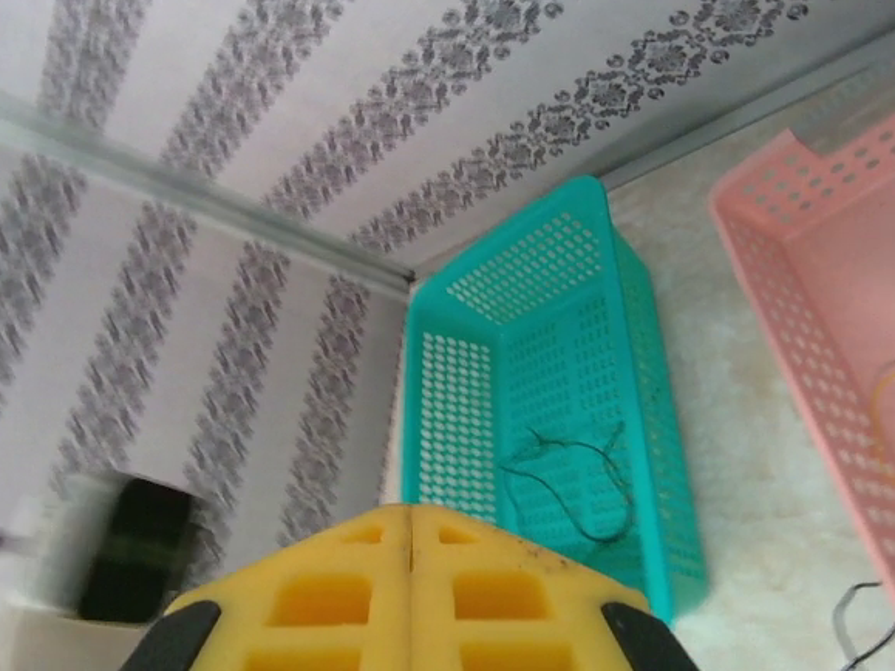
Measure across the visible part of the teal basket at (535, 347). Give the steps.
True size ~ 24.4 cm
Edge pixels: (405, 441), (670, 390)
Size in the image = sqrt((670 - 405)**2 + (441 - 390)**2) = 270 px
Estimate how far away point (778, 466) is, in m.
0.400
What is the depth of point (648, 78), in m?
0.528
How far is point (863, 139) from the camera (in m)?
0.373
